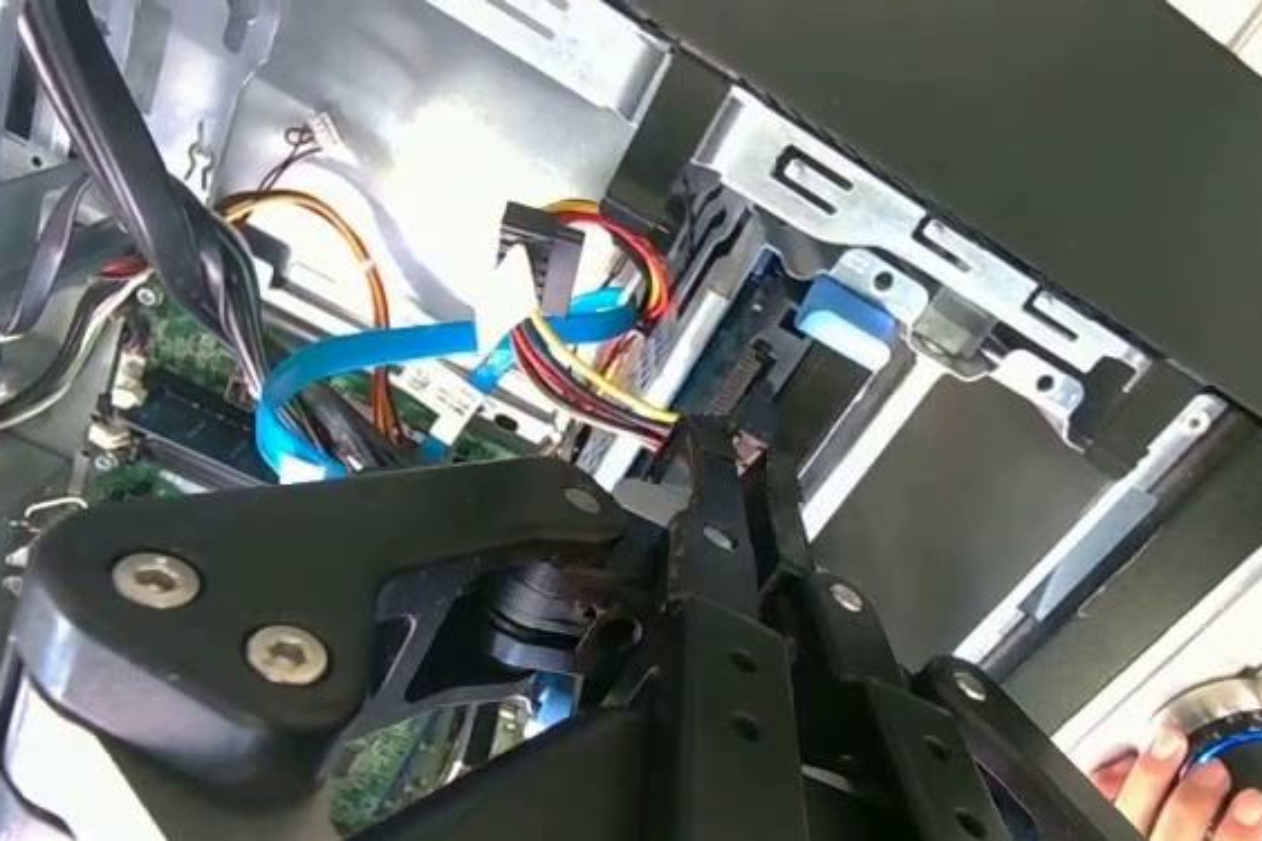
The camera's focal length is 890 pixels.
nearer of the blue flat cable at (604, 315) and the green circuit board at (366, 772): The blue flat cable
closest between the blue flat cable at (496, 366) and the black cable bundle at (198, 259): The black cable bundle
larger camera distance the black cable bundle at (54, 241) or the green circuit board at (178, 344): The green circuit board
